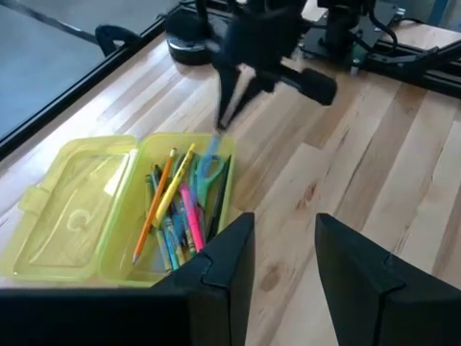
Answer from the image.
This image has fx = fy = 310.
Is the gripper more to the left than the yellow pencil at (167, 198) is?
no
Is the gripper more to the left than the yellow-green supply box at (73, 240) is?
no
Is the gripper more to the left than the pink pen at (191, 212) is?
no
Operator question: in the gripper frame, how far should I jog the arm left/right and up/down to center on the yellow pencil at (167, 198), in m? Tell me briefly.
Move 0.135 m left and 0.115 m down.
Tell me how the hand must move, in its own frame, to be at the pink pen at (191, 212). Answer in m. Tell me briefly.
You'd move 0.100 m left, 0.127 m down and 0.264 m forward.
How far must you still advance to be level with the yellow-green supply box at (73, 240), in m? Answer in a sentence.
The forward distance from the fingertips along the gripper's axis to the yellow-green supply box at (73, 240) is 0.258 m.
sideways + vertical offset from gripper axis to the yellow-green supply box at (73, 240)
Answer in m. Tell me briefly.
Move the gripper 0.260 m left and 0.166 m down.
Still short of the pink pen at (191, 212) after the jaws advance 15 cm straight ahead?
yes
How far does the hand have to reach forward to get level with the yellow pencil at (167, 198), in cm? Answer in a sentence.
To be level with the yellow pencil at (167, 198), the gripper must still advance 28.2 cm.
